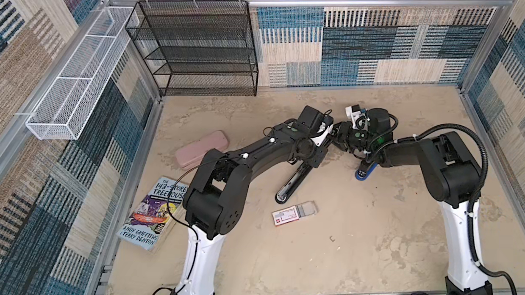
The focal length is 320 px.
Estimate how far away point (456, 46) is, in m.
1.159
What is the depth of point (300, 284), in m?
0.801
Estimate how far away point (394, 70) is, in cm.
124.0
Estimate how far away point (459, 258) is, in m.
0.647
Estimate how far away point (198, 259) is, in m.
0.587
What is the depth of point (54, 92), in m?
0.709
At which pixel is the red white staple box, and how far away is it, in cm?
(288, 214), 90.5 cm
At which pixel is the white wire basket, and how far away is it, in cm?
(65, 109), 71.8 cm
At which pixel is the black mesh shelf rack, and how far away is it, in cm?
(191, 48), 112.5 cm
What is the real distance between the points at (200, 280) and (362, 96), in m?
0.854
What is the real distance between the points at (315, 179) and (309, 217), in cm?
12.4
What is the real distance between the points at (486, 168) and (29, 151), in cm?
91.3
